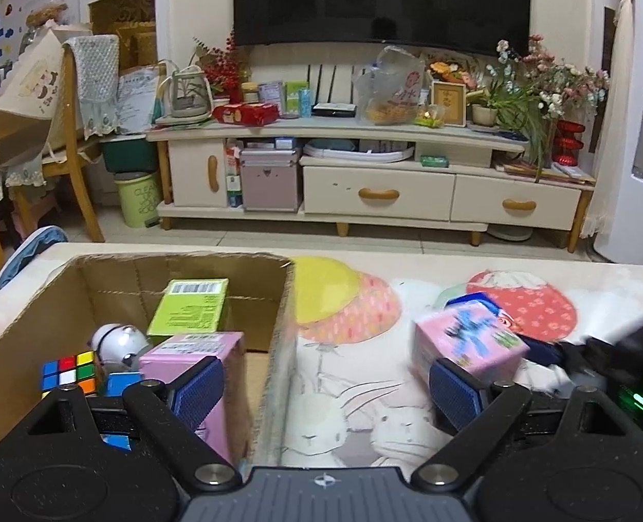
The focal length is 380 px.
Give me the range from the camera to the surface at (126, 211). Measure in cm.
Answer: The depth is 134.2 cm.
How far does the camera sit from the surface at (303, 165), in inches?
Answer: About 46.3 in from the camera.
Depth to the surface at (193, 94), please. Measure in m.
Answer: It's roughly 1.200 m from the lens.
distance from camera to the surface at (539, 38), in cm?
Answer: The surface at (539, 38) sits about 107.4 cm away.
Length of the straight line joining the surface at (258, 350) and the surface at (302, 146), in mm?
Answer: I get 1017 mm.
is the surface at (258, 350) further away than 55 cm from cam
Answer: nope
